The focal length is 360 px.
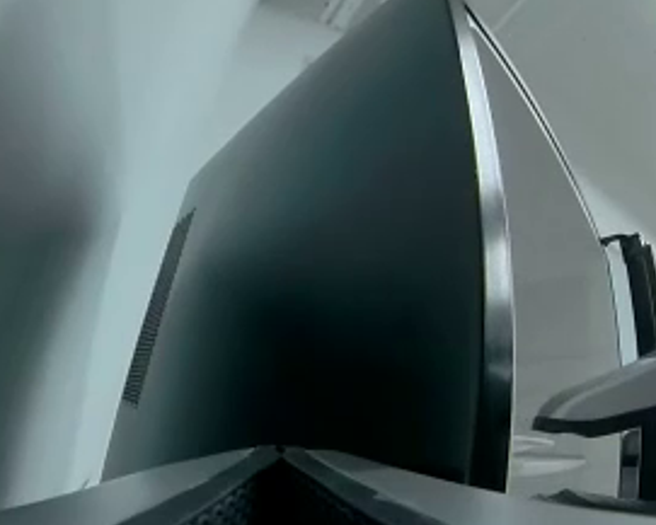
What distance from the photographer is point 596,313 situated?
393mm

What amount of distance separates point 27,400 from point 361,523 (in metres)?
0.280

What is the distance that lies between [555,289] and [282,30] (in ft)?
5.225

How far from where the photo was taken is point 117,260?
42.2cm

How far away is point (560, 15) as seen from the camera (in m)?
2.058

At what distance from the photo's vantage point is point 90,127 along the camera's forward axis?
20.9 centimetres

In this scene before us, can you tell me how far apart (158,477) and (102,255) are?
0.341 m

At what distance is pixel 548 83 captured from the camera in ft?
8.343

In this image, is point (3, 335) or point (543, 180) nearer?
point (3, 335)

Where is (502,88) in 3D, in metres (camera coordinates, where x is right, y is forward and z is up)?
(0.119, 0.228, 0.116)

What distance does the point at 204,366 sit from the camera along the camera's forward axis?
193 millimetres

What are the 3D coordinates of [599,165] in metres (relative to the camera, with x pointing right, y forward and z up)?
(2.228, 2.674, 0.784)

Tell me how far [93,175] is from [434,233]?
0.839ft

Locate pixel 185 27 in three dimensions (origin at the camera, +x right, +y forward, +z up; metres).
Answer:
(-0.160, 0.368, 0.280)

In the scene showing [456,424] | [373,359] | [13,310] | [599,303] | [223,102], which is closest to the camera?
[456,424]

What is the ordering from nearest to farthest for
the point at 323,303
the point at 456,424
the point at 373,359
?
the point at 456,424
the point at 373,359
the point at 323,303

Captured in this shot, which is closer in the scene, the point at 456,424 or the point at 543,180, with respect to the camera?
the point at 456,424

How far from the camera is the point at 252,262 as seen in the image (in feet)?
0.641

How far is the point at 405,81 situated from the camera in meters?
0.158

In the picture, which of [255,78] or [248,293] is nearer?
[248,293]

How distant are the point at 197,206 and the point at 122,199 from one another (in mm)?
109

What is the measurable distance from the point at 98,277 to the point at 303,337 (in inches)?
12.62

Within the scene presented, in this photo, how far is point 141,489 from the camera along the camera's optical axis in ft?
0.235
